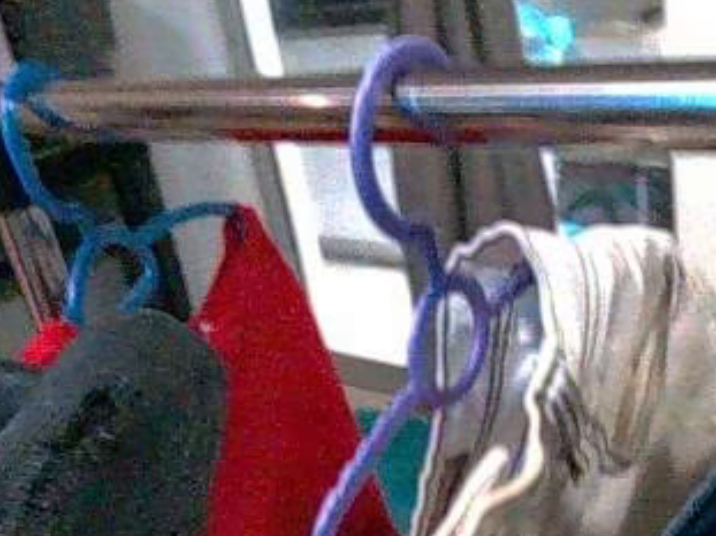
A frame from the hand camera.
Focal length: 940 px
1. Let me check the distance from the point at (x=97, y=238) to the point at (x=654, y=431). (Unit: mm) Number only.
244
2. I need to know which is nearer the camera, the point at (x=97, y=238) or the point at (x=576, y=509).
point at (x=576, y=509)
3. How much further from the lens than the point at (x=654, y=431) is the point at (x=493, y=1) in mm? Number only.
877
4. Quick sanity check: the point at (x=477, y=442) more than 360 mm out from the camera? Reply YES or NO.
NO
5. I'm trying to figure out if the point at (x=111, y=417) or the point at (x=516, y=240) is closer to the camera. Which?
point at (x=111, y=417)
